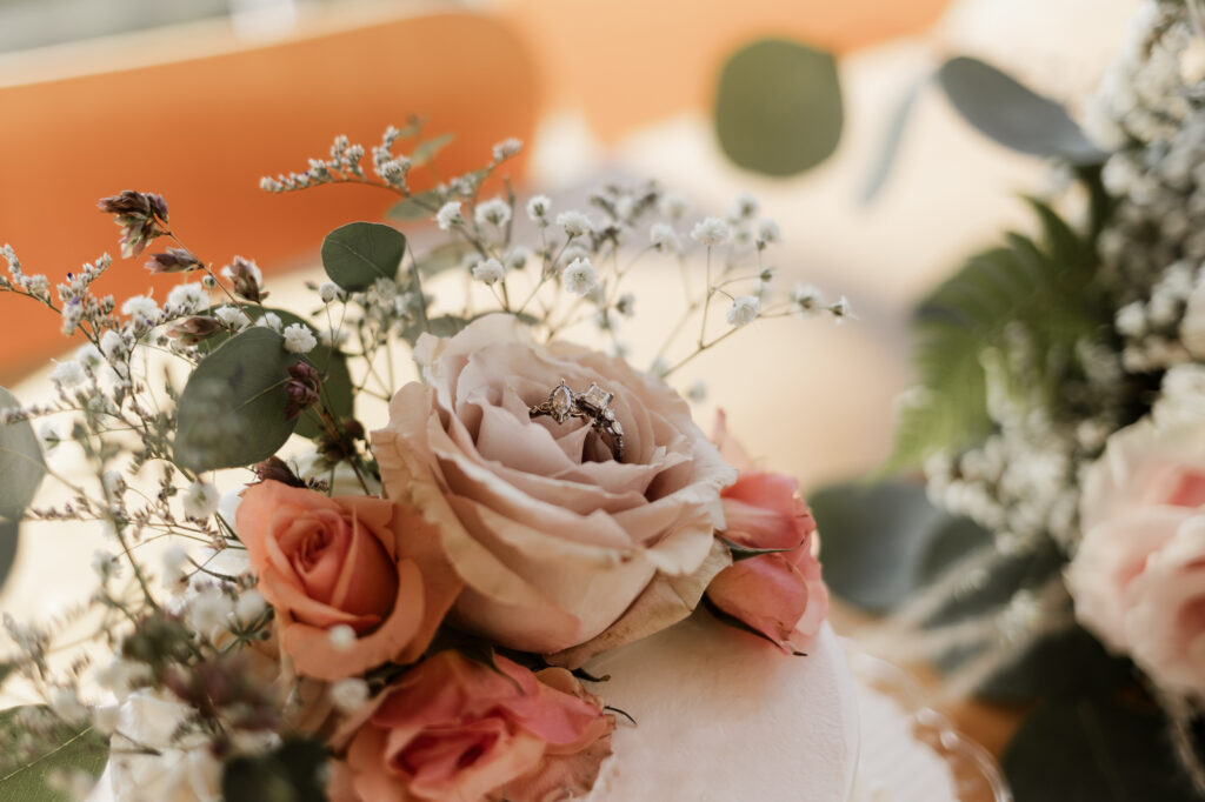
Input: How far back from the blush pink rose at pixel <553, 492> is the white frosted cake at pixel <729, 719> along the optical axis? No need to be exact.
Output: 6 centimeters
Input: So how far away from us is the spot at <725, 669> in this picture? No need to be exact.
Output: 33 centimeters
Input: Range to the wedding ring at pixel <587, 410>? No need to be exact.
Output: 29 centimeters
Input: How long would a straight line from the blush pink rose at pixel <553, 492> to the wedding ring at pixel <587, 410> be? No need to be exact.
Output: 3 centimeters
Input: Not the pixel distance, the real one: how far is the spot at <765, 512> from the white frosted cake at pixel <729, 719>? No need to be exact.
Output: 5 centimeters
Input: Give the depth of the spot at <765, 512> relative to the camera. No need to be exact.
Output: 33 centimeters
